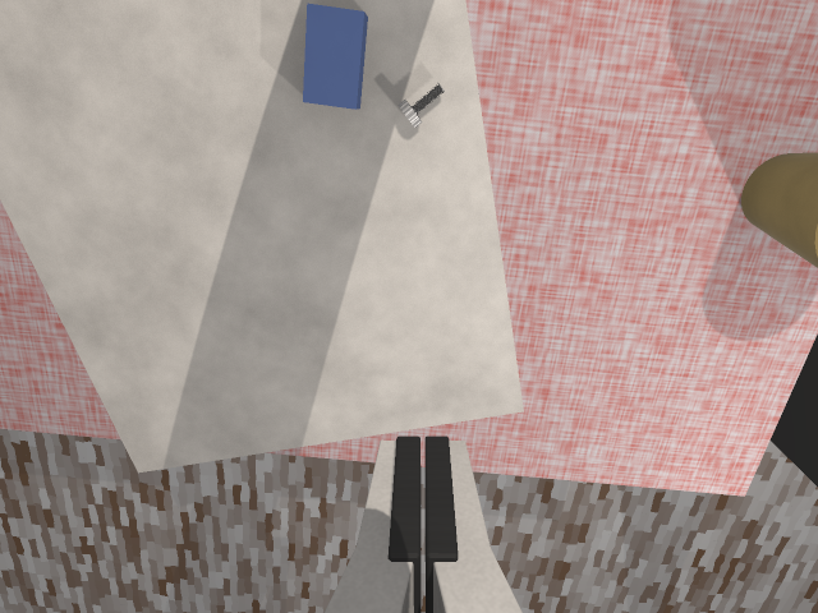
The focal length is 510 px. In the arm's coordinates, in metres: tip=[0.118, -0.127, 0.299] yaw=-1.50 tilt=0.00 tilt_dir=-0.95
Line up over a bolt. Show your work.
Bolt: at (419, 106)
Spot straight below the gripper: (420, 210)
Error right in the image ≈ -0.001 m
Error up in the image ≈ 0.074 m
Image right, in the arm's axes = (cos(yaw), sin(yaw)) = (cos(-1.50), sin(-1.50)) = (0.071, -0.997)
Image up, in the arm's axes = (-sin(yaw), cos(yaw)) = (0.997, 0.071)
Move = error right × image right + error up × image up = -0.001 × (0.071, -0.997) + 0.074 × (0.997, 0.071) = (0.074, 0.006) m
Target = tip + move = (0.118, -0.127) + (0.074, 0.006) = (0.192, -0.121) m
Length of the move = √(0.074² + 0.006²) = 0.074 m
Already lined up (within 0.02 m)? 0.074 ≥ 0.02, so no
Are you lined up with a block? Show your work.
Block: at (334, 56)
Spot straight below the gripper: (420, 210)
Error right in the image ≈ -0.056 m
Error up in the image ≈ 0.104 m
Image right, in the arm's axes = (cos(yaw), sin(yaw)) = (cos(-1.50), sin(-1.50)) = (0.071, -0.997)
Image up, in the arm's axes = (-sin(yaw), cos(yaw)) = (0.997, 0.071)
Move = error right × image right + error up × image up = -0.056 × (0.071, -0.997) + 0.104 × (0.997, 0.071) = (0.100, 0.063) m
Target = tip + move = (0.118, -0.127) + (0.100, 0.063) = (0.218, -0.064) m
Length of the move = √(0.100² + 0.063²) = 0.118 m
Lined up (within 0.02 m)? 0.118 ≥ 0.02, so no
